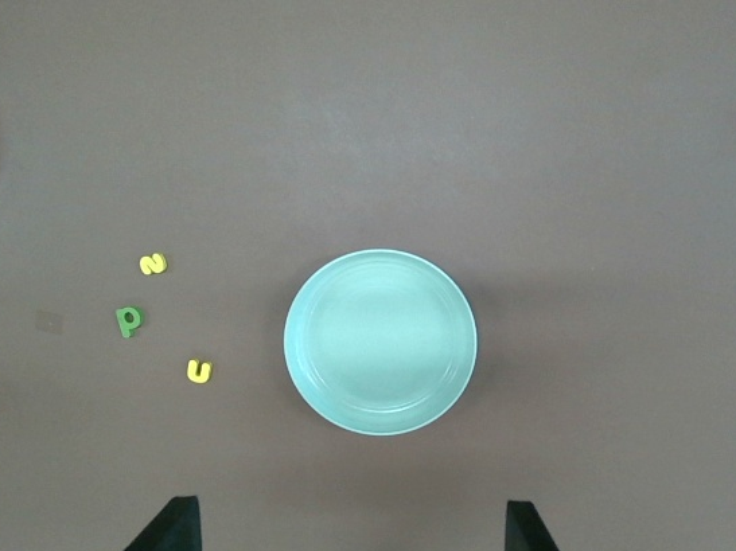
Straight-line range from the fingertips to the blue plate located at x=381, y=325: 390 millimeters.
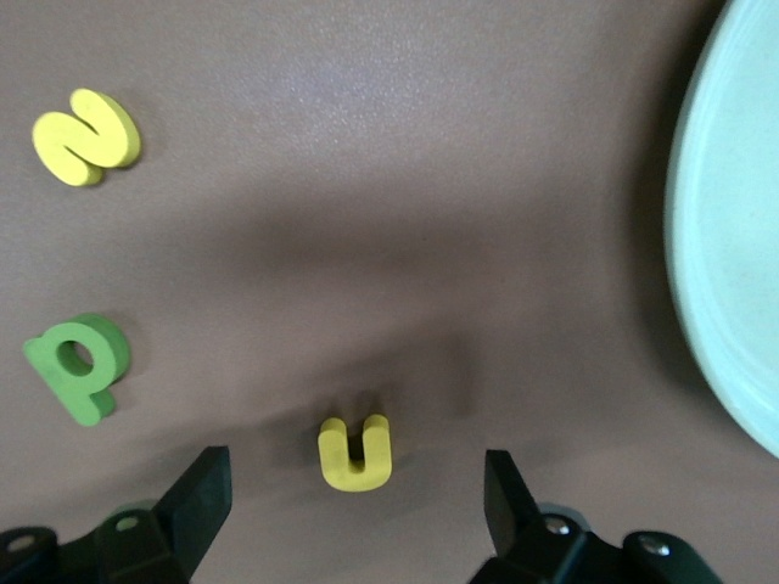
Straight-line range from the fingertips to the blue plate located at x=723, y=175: 144 millimeters.
